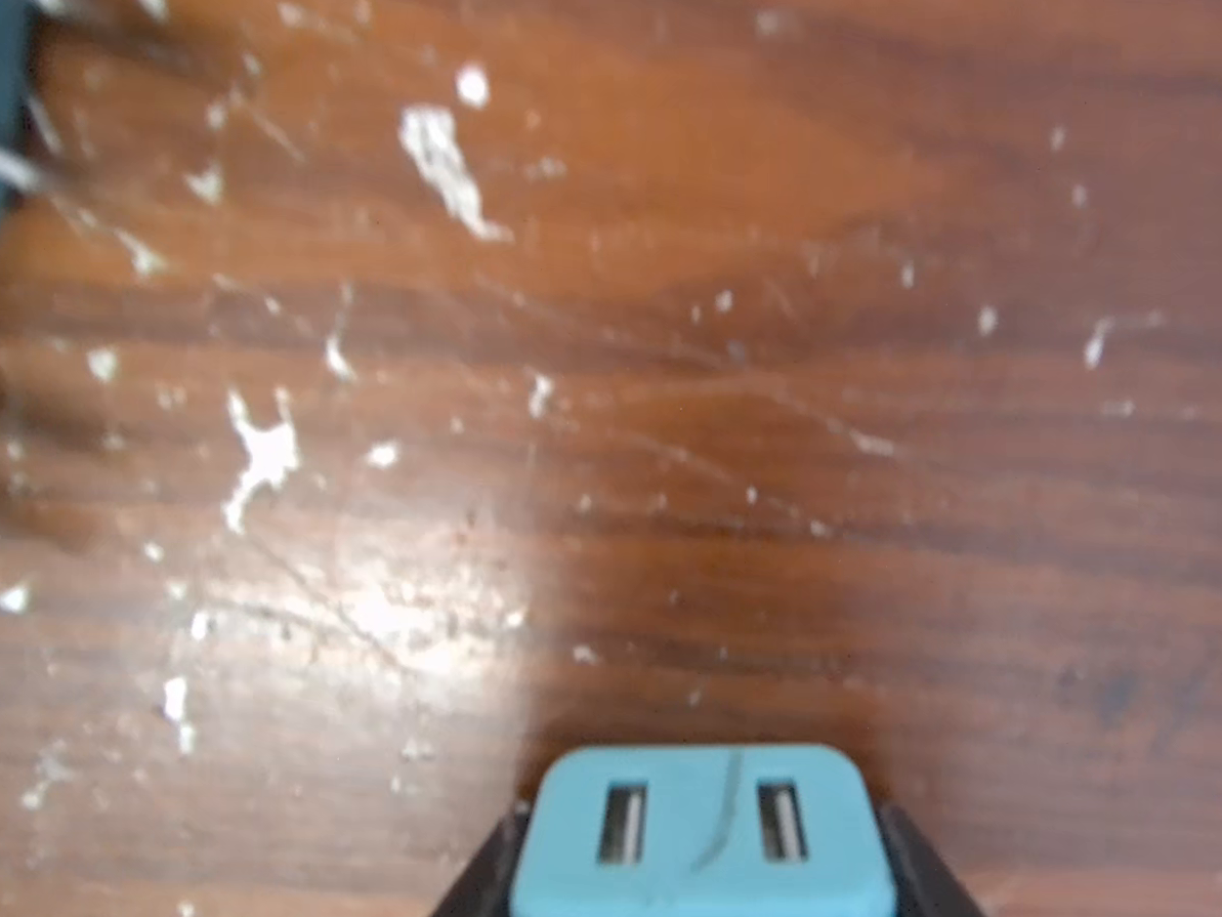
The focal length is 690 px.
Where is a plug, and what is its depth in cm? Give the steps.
Position in the image: (704, 899)
Opposite edges: (510, 910), (895, 910)
Size in the image = 895 - 510 = 385 px
True size: about 4.0 cm
Depth = focal length * true size / size in the image = 690 * 4.0 / 385 = 7.2 cm
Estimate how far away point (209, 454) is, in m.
0.082
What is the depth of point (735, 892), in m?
0.072
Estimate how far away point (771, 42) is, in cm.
7.0
